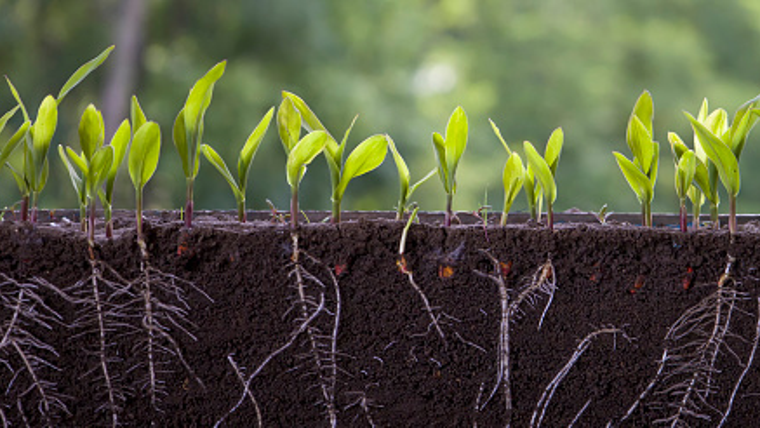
the pale green shoot at pixel (240, 162) length: 6.4 cm
the pale green shoot at pixel (240, 162) - width: 2.9 cm
the root at pixel (162, 327) width: 3.1 cm
depth of the root at pixel (162, 327): 67.8 cm
